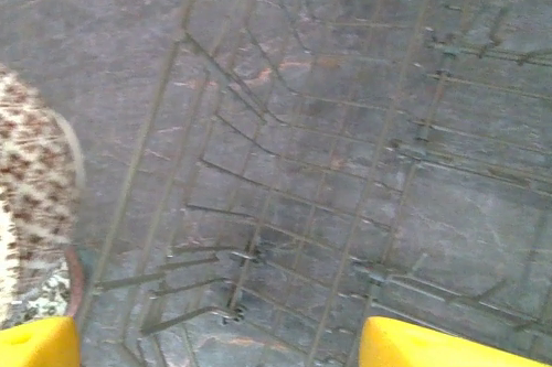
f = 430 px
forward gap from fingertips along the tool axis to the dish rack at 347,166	28.3 centimeters.
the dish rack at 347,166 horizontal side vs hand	Right.
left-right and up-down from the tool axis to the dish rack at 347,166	11.5 centimeters to the right / 9.1 centimeters down.
